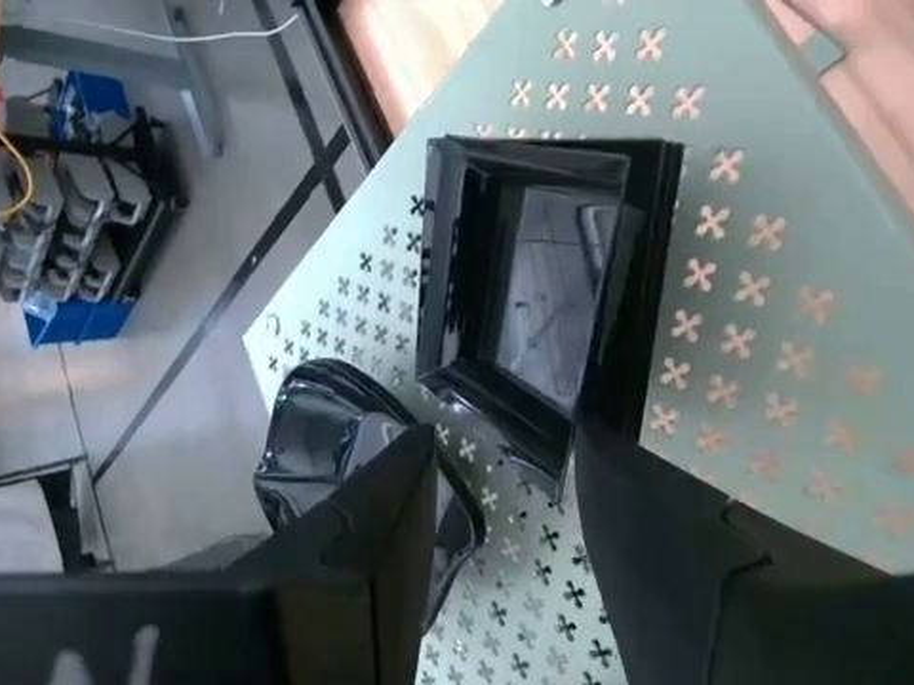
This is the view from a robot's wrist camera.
1. Shift needed to aim at the pale green perforated stand at 755,381, excluding any forward motion?
(a) 5.1 centimeters right; 0.7 centimeters up
(b) 5.1 centimeters left; 0.7 centimeters up
a
2. How far in front of the tool tip does the pale green perforated stand at 755,381 sit along the tool axis, ignoring sideways offset?
(a) 3.5 centimeters
(b) 6.6 centimeters
(c) 12.5 centimeters
(d) 1.8 centimeters
d
